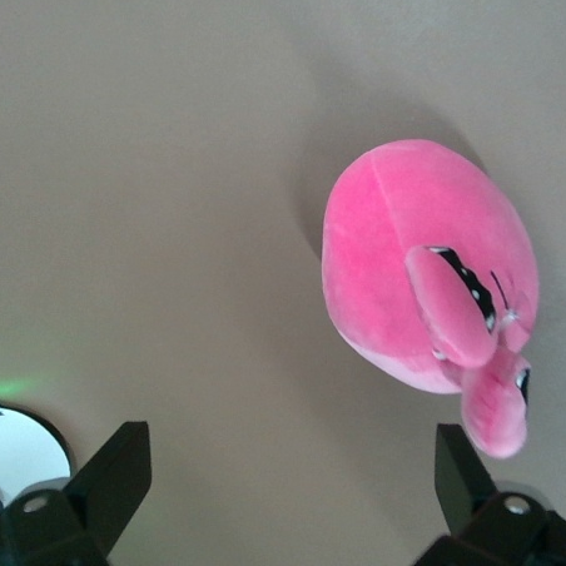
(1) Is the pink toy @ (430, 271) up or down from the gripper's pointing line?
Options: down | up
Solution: up
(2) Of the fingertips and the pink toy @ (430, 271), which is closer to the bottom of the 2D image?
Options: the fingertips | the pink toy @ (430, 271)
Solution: the fingertips
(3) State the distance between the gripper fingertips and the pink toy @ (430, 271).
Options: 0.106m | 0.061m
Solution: 0.106m
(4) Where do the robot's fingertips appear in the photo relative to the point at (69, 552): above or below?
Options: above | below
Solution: above
